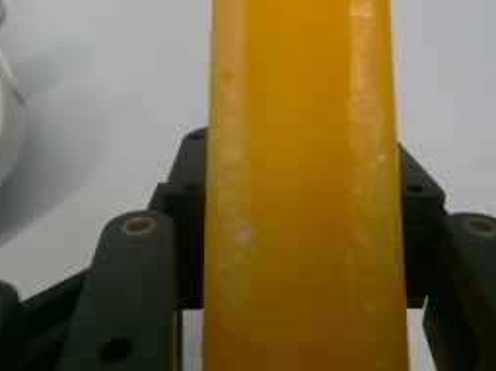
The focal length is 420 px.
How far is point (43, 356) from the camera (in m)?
0.064
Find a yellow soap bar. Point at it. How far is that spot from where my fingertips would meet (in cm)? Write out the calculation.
Where the fingertips would meet: at (277, 152), depth ≈ 10.8 cm
Yellow soap bar: at (306, 335), depth ≈ 7.0 cm
Ahead = object depth - fingertip depth = 7.0 - 10.8 = -3.8 cm
Right of the fingertips ≈ 0.3 cm
Down from the fingertips ≈ 3.2 cm
Straight-line distance = √(ahead² + right² + down²) = √((-3.8)² + 0.3² + 3.2²) = 5.0 cm
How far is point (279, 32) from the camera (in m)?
0.078
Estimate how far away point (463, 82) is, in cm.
24.2
